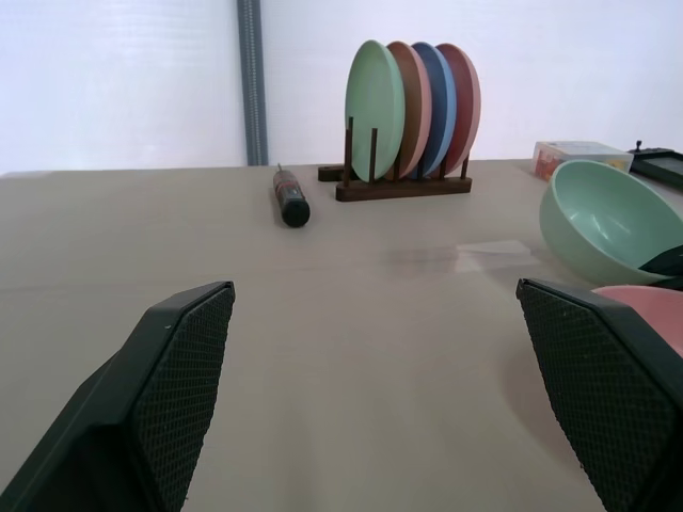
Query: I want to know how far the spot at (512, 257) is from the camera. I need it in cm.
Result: Its depth is about 44.7 centimeters.
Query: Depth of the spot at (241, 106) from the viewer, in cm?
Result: 87.3 centimeters, roughly.
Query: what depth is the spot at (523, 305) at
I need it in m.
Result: It's about 0.105 meters away.
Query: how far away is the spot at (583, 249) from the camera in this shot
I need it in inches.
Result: The depth is 13.1 inches.
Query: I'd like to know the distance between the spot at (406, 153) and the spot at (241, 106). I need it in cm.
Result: Somewhere around 44.6 centimeters.
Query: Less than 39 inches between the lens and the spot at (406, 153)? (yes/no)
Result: Yes.
